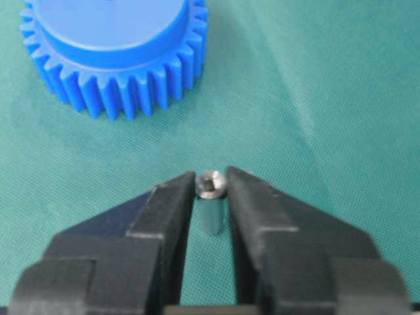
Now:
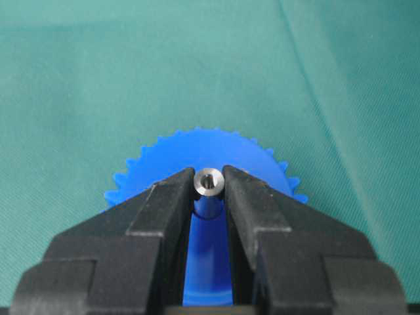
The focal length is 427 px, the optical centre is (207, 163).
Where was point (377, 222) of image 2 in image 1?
[284, 28]
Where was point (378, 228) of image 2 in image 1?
[286, 32]
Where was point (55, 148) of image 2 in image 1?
out of view
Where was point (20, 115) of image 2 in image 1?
out of view
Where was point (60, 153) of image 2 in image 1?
out of view
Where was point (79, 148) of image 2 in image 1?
out of view
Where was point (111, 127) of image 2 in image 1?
out of view
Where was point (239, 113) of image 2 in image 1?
out of view
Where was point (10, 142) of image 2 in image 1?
out of view
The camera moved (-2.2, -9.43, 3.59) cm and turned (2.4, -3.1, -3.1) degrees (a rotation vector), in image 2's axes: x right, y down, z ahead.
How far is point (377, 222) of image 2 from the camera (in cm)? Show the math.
Match in image 1: (284, 28)
Lens distortion: small
Corrected for the turn = (284, 28) rotated by (-2.4, 3.1, 3.1) degrees = (314, 51)
Parallax in y = 51 - 222 = -171 px
Pixels from centre = 51 - 163 = -112 px
Depth = (focal length * move down - pixels from centre * move ahead) / parallax = (427 * (-9.43) - (-112) * 3.59) / (-171) = (-4026.61 - (-402.08)) / (-171) = -3624.53 / (-171) = 21.2 cm
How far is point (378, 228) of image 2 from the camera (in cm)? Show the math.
Match in image 1: (286, 32)
Lens distortion: small
Corrected for the turn = (286, 32) rotated by (-2.4, 3.1, 3.1) degrees = (316, 55)
Parallax in y = 55 - 228 = -173 px
Pixels from centre = 55 - 163 = -108 px
Depth = (focal length * move down - pixels from centre * move ahead) / parallax = (427 * (-9.43) - (-108) * 3.59) / (-173) = (-4026.61 - (-387.72)) / (-173) = -3638.89 / (-173) = 21.0 cm
